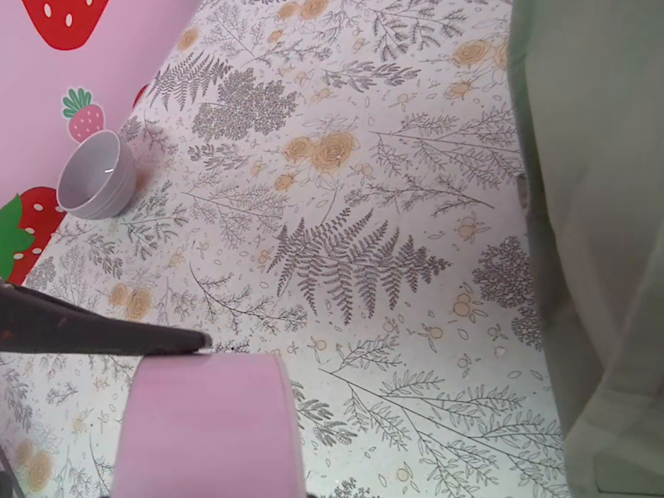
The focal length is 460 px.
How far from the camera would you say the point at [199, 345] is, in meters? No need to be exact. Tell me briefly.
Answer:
Roughly 0.13 metres.
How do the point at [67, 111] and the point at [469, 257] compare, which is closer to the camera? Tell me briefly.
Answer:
Looks like the point at [469, 257].
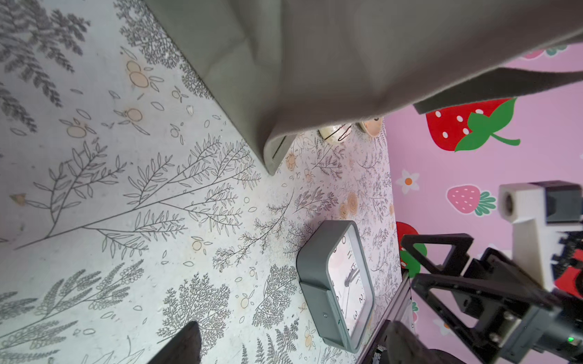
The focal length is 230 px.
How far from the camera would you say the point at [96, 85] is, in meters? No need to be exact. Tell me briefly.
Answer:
Roughly 0.15 metres.
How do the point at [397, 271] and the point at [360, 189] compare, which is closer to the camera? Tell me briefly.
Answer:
Looks like the point at [360, 189].
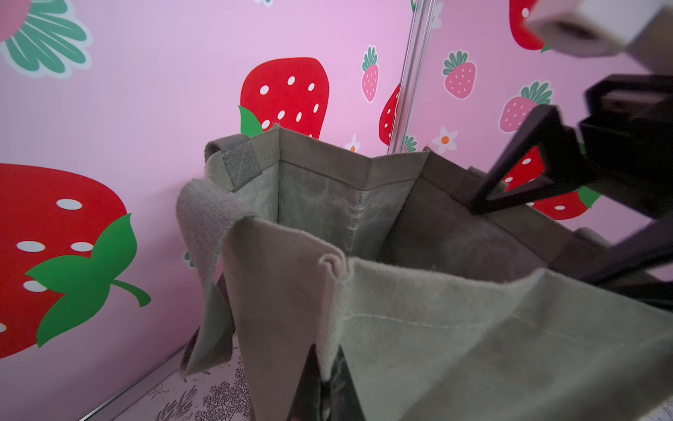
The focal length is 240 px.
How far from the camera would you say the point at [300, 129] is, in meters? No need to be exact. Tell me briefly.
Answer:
Roughly 0.39 metres.
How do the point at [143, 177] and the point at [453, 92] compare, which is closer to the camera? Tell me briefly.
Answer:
Looks like the point at [143, 177].
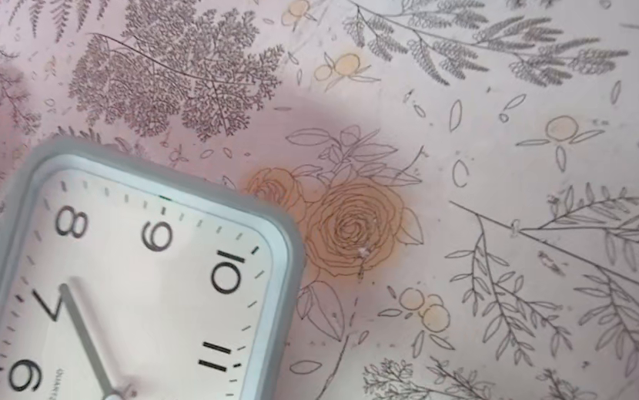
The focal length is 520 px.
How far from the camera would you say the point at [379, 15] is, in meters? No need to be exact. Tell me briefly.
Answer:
Roughly 0.28 metres.
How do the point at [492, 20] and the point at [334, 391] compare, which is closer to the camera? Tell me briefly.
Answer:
Looks like the point at [334, 391].
